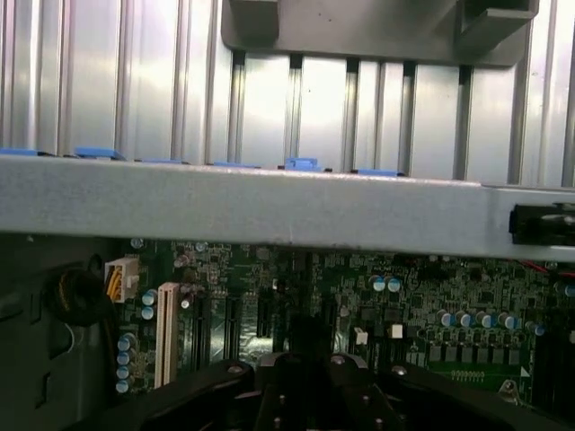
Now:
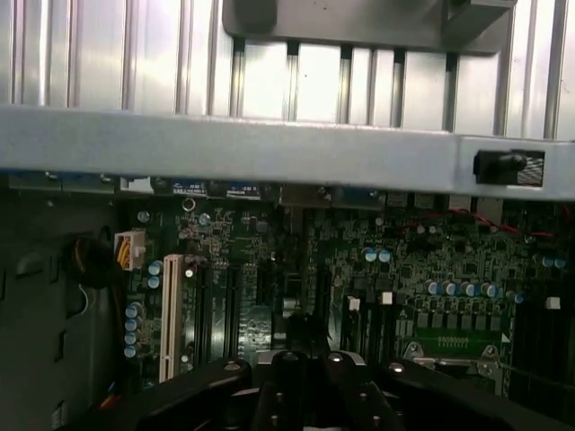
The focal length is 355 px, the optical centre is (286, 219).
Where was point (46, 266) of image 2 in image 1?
[26, 306]
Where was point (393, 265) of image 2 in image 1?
[403, 294]
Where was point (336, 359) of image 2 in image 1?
on the gripper
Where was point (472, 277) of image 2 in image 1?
[488, 307]
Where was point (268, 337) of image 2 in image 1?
hidden
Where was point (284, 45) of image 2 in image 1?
[286, 58]
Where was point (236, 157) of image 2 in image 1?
[226, 215]
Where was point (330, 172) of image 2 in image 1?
[338, 232]
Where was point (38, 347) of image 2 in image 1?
[15, 397]
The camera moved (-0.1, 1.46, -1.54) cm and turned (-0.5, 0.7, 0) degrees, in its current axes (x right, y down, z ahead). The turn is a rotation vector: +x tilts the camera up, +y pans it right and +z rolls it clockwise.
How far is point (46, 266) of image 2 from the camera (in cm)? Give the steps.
Match in image 1: (26, 306)
Lens distortion: small
With the camera's turn undone = (26, 306) rotated by (0.5, -0.7, 0) degrees = (20, 303)
Parallax in y = 303 - 266 = 37 px
Pixels from centre = 303 - 219 = 84 px
Depth = (focal length * move down - pixels from centre * move ahead) / parallax = (355 * 1.46 - 84 * (-1.54)) / 37 = (518.3 - (-129.36)) / 37 = 647.66 / 37 = 17.5 cm
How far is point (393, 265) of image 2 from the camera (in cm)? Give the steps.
Match in image 1: (403, 294)
Lens distortion: small
With the camera's turn undone = (403, 294) rotated by (0.5, -0.7, 0) degrees = (398, 290)
Parallax in y = 290 - 265 = 25 px
Pixels from centre = 290 - 219 = 71 px
Depth = (focal length * move down - pixels from centre * move ahead) / parallax = (355 * 1.46 - 71 * (-1.54)) / 25 = (518.3 - (-109.34)) / 25 = 627.64 / 25 = 25.1 cm
